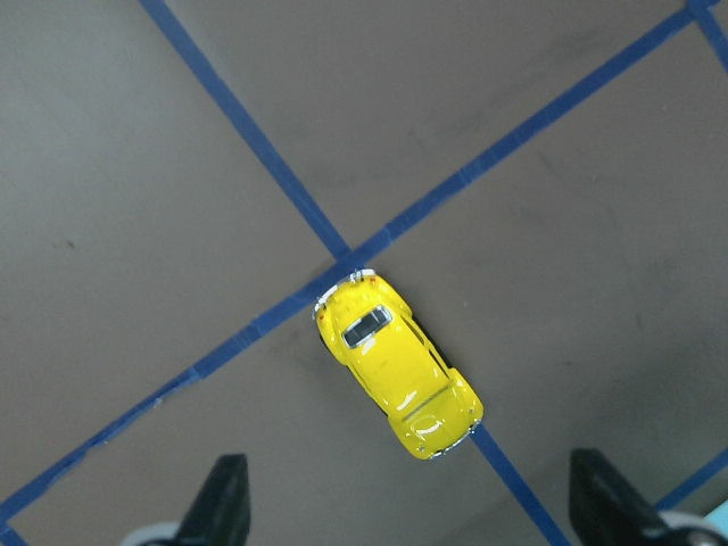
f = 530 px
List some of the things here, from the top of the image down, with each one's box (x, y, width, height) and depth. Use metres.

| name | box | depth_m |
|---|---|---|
| blue tape | [140, 0, 210, 258] | 0.276 |
| blue tape | [0, 0, 692, 521] | 0.286 |
| yellow toy car | [312, 270, 171, 190] | 0.263 |
| blue tape | [471, 424, 99, 122] | 0.306 |
| blue tape | [655, 448, 73, 63] | 0.320 |

